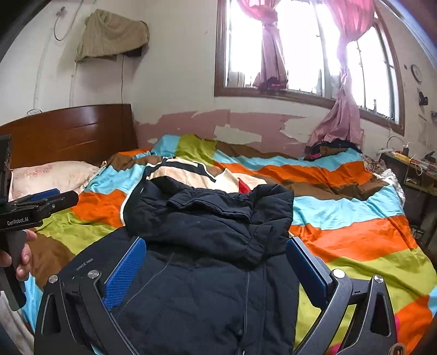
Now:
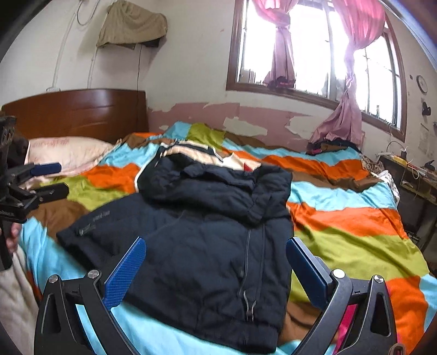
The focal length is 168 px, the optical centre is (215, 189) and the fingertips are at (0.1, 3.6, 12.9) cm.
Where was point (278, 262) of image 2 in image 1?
[281, 314]
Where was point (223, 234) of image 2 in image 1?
[217, 285]
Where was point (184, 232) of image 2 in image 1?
[173, 286]
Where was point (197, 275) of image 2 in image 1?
[188, 345]
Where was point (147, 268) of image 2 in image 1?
[134, 336]
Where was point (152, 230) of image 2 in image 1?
[137, 285]
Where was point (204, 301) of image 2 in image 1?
out of view
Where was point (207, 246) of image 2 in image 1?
[198, 306]
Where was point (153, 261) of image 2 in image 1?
[140, 327]
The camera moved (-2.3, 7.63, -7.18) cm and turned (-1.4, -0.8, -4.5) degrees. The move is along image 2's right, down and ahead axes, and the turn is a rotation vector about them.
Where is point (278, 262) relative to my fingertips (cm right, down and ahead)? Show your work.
In image 1: (281, 314)
Lens distortion: too large to triangulate
Estimated depth ≈ 29.0 cm
Right of the camera ≈ 12.3 cm
Down from the camera ≈ 14.2 cm
Offset = (right, down, depth) - fingertips = (12.3, 14.2, 29.0) - (0.1, 3.6, 12.9) = (12.2, 10.6, 16.1) cm
If I closed now, would that point be between the fingertips? no
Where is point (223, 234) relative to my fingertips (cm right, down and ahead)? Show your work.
In image 1: (217, 285)
Lens distortion: too large to triangulate
Estimated depth ≈ 34.1 cm
Right of the camera ≈ 1.6 cm
Down from the camera ≈ 9.3 cm
Offset = (right, down, depth) - fingertips = (1.6, 9.3, 34.1) - (0.1, 3.6, 12.9) = (1.5, 5.7, 21.2) cm
If I closed now, would that point be between the fingertips? no
